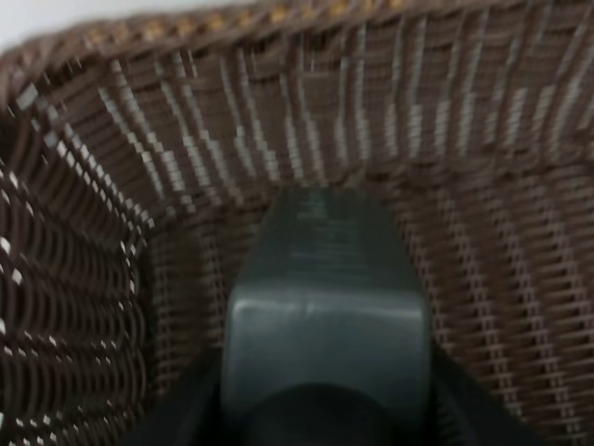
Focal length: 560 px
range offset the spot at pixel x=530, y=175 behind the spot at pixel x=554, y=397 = 4 centimeters
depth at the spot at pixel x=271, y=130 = 22 centimeters
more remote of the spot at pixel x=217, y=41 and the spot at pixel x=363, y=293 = The spot at pixel x=217, y=41
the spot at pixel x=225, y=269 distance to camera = 24 centimeters
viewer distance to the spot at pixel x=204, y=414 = 10 centimeters
